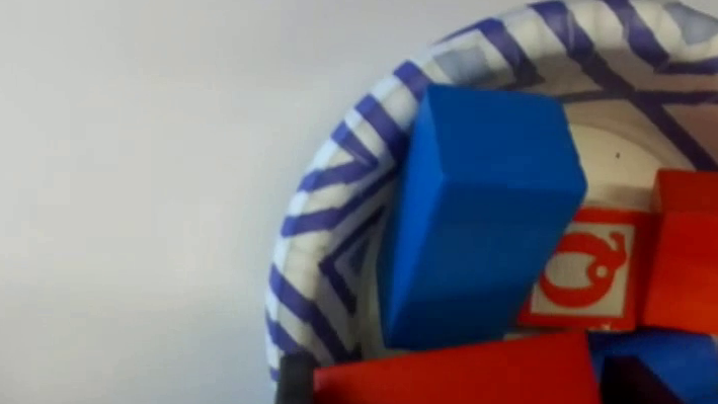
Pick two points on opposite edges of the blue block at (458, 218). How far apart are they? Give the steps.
Actual size ≈ 3.8 cm
Opposite edges: (394, 201), (555, 246)
Apparent size = √((555 - 394)² + (246 - 201)²) = 167 px
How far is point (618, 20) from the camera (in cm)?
16.5
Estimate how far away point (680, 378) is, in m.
0.183
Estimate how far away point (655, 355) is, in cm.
18.4
